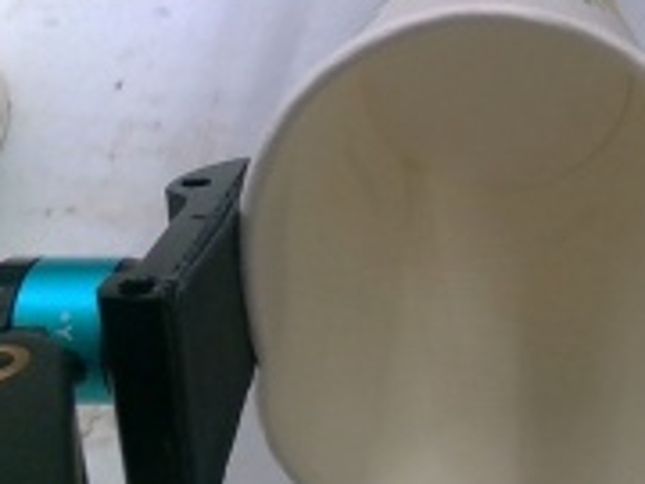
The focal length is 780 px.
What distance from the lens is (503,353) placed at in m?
0.114

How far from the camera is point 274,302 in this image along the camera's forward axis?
9.7 centimetres

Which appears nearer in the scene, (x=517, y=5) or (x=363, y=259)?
(x=517, y=5)

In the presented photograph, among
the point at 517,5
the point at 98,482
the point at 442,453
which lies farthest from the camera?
the point at 98,482

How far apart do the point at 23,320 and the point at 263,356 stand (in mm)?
27

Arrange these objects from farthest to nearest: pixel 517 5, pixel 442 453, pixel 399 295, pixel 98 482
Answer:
pixel 98 482 → pixel 399 295 → pixel 442 453 → pixel 517 5

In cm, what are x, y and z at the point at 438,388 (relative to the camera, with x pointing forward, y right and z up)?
(11.0, 1.7, -2.1)

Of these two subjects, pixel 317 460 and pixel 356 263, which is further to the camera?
pixel 356 263

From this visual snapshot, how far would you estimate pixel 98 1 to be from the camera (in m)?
0.276

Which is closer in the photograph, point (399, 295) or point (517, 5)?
point (517, 5)

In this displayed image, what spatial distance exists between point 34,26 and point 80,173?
63 millimetres

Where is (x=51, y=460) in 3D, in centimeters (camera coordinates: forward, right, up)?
(6.1, -2.0, -1.6)

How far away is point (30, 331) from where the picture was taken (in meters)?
0.082

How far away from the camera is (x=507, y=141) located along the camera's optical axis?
0.444ft

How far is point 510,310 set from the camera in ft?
0.397

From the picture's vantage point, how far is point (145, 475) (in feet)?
0.267

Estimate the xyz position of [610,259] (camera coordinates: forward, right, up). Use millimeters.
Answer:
(110, 42, -3)

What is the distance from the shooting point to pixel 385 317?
0.117 m

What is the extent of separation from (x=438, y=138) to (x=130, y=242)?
125mm

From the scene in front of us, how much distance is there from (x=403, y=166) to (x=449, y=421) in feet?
0.178

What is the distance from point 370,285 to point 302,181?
1.01 inches

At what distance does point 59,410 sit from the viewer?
0.221ft

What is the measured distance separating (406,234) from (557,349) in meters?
0.036
